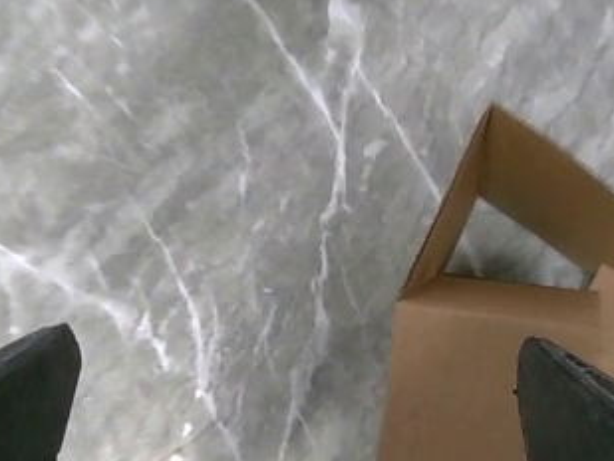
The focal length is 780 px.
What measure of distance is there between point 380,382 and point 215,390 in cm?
5.8

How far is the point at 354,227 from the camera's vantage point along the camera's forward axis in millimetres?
284

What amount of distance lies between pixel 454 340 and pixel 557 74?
0.157m

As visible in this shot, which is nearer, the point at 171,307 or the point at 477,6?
the point at 171,307

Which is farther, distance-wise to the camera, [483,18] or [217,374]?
[483,18]

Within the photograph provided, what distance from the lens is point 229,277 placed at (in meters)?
0.280

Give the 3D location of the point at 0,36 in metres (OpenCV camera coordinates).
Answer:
(-0.116, -0.074, 0.301)

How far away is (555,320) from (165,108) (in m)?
0.172

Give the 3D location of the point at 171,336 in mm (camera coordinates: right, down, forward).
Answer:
(-48, 38, 276)

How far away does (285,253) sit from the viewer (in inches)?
11.10

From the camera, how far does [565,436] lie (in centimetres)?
11.6

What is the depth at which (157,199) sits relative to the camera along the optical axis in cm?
28.7

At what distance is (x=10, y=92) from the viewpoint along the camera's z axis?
0.296 m

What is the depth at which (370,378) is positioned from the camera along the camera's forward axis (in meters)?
0.272

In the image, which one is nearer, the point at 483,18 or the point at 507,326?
the point at 507,326

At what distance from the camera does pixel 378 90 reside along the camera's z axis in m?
0.296

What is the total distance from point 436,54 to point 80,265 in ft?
0.505

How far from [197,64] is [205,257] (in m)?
0.074

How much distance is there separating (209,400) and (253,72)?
12.3 centimetres

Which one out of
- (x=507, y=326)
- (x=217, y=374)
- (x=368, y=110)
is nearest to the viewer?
(x=507, y=326)

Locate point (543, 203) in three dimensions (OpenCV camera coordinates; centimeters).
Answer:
(7.5, -0.8, 24.6)

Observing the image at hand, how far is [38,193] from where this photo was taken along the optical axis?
28.7 centimetres

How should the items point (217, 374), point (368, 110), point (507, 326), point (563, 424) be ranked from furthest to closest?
point (368, 110) → point (217, 374) → point (507, 326) → point (563, 424)
